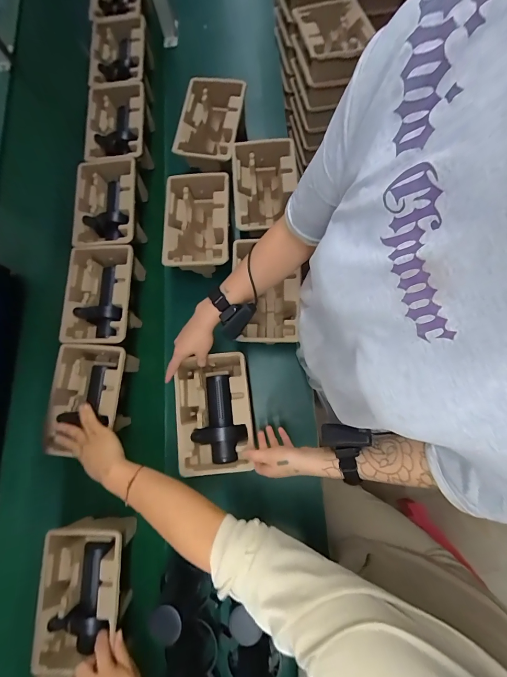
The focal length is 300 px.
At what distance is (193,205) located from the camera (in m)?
0.73

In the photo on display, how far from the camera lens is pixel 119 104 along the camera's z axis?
754 mm

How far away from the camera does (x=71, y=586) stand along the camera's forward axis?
55.7cm

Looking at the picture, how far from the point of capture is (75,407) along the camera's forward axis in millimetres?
611

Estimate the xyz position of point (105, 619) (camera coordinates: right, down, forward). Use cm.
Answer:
(-26.1, 49.5, 52.2)

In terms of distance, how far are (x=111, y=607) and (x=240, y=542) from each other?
304mm

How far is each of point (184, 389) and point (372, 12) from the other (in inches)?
36.89

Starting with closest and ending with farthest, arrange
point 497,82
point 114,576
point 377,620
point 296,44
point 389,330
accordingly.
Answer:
1. point 497,82
2. point 389,330
3. point 377,620
4. point 114,576
5. point 296,44

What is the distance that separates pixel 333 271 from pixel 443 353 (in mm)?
120

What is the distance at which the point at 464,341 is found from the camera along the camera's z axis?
0.20 meters

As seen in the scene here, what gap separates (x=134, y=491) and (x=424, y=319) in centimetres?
49.2

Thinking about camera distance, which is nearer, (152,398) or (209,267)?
(209,267)

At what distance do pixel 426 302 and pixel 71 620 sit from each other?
0.77m

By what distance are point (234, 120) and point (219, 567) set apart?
873 mm

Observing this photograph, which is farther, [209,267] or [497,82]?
[209,267]

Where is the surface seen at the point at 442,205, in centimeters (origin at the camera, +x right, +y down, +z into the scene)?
(12.0, -8.4, 18.8)

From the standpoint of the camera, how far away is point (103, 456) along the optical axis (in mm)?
525

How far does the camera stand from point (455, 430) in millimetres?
235

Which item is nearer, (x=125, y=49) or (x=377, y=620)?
(x=377, y=620)

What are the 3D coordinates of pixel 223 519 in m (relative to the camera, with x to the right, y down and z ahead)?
(-0.048, 0.286, 0.468)

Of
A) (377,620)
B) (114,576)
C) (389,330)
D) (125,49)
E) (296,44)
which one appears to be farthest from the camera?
(125,49)

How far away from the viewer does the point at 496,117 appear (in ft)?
0.53

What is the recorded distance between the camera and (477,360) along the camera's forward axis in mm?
192
